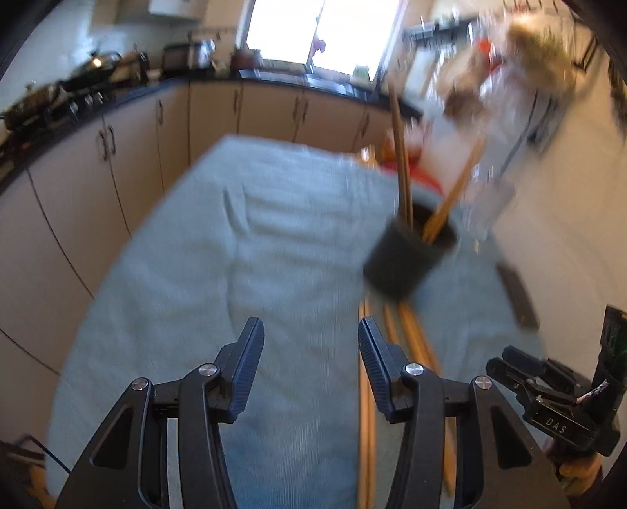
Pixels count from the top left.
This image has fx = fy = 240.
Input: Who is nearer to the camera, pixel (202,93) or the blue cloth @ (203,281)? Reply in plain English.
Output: Of pixel (202,93) and the blue cloth @ (203,281), the camera is closer to the blue cloth @ (203,281).
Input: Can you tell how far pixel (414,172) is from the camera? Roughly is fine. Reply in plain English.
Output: Pixel (414,172) lies at roughly 92 cm from the camera.
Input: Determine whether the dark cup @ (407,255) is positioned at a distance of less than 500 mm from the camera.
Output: Yes
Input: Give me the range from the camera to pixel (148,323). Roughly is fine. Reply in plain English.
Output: The estimated depth of pixel (148,323) from the camera is 18 cm.
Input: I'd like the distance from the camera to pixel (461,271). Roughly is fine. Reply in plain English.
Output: The range from the camera to pixel (461,271) is 36 cm.
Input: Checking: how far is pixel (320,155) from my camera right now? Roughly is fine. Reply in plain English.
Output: Along the camera's viewing axis, pixel (320,155) is 52 cm out.
